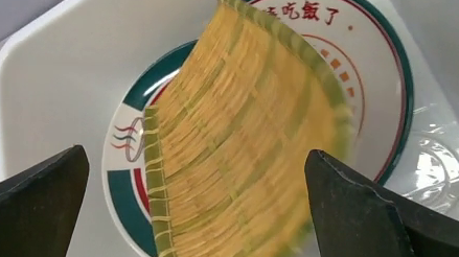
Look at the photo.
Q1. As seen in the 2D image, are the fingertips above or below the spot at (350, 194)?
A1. above

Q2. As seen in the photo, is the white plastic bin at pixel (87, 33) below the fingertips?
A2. no

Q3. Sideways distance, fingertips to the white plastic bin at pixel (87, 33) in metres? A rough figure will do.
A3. left 0.10

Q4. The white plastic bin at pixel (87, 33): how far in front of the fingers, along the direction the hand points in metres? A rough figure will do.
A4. 0.19

